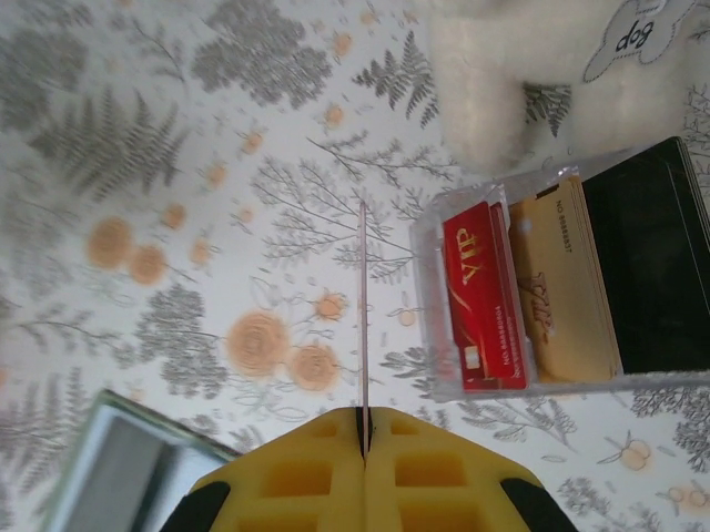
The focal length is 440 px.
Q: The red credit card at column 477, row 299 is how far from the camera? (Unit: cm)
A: Estimated at 21.3 centimetres.
